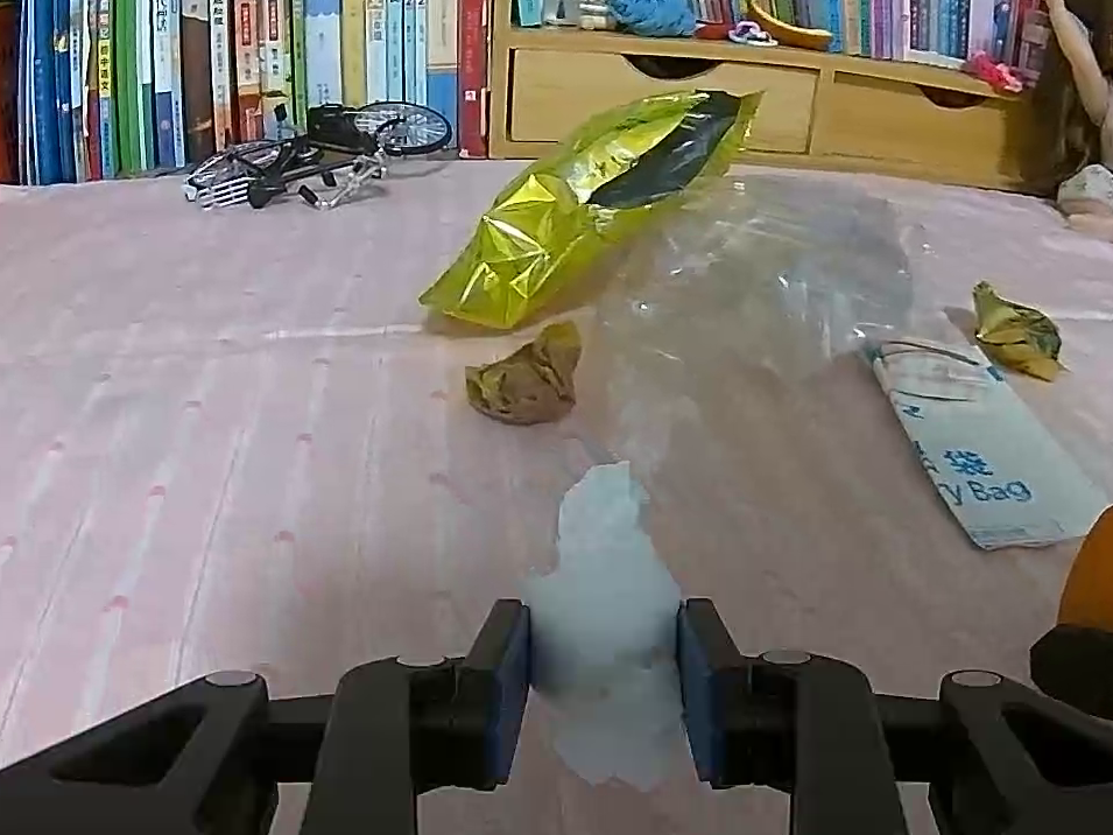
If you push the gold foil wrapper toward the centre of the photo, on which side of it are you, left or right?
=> Right.
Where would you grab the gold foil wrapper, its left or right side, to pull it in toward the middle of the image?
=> Left.
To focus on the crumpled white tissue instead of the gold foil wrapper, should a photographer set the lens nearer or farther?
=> Nearer.
